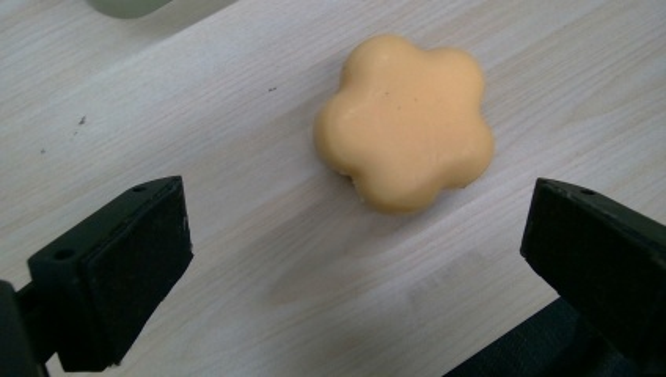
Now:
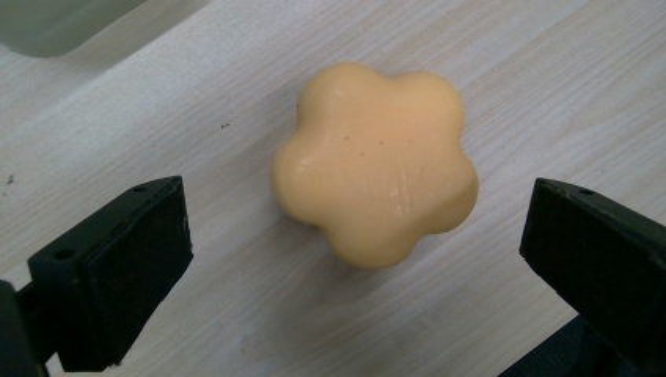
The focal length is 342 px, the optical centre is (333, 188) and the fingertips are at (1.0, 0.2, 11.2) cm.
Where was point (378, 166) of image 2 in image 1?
[412, 119]
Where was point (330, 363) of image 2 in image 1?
[348, 312]
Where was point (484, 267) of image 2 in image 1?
[492, 235]
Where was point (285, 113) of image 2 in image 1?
[325, 82]
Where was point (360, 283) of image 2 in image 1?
[381, 239]
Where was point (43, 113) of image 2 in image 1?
[117, 65]
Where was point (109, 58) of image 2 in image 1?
[178, 24]
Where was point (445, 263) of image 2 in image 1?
[458, 227]
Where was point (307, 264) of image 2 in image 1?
[335, 218]
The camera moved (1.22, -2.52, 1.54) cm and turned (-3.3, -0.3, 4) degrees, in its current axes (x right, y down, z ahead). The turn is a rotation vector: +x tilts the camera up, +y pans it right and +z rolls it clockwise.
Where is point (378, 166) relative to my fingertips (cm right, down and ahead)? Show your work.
Same point in image 1: (412, 119)
Lens distortion: small
Without the rotation = (412, 119) rotated by (3.3, 0.3, -4) degrees = (409, 93)
Disparity in y = 93 - 166 = -73 px
Pixels from centre = 93 - 188 = -95 px
Depth = (focal length * move down - pixels from centre * move ahead) / disparity = (342 * (-2.52) - (-95) * 1.54) / (-73) = (-861.84 - (-146.3)) / (-73) = -715.54 / (-73) = 9.8 cm
Right of the camera = (x - centre x) * depth / focal length = (378 - 333) * 9.8 / 342 = 1.3 cm
Down from the camera = (y - centre y) * depth / focal length = (166 - 188) * 9.8 / 342 = -0.6 cm
Offset = (right, down, depth) - fingertips = (1.3, -0.6, 9.8) - (1.0, 0.2, 11.2) = (0.3, -0.8, -1.4) cm
Is that point where the fingertips would close? maybe
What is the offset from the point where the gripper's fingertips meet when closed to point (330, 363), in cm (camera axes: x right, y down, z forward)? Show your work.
Same point in image 1: (348, 312)
Lens distortion: small
Without the rotation = (348, 312) rotated by (3.3, 0.3, -4) degrees = (357, 289)
Disparity in y = 289 - 363 = -74 px
Pixels from centre = 289 - 188 = 101 px
Depth = (focal length * move down - pixels from centre * move ahead) / disparity = (342 * (-2.52) - 101 * 1.54) / (-74) = (-861.84 - 155.54) / (-74) = -1017.38 / (-74) = 13.7 cm
Right of the camera = (x - centre x) * depth / focal length = (330 - 333) * 13.7 / 342 = -0.1 cm
Down from the camera = (y - centre y) * depth / focal length = (363 - 188) * 13.7 / 342 = 7.0 cm
Offset = (right, down, depth) - fingertips = (-0.1, 7.0, 13.7) - (1.0, 0.2, 11.2) = (-1.1, 6.8, 2.5) cm
Is that point where the fingertips would close? no
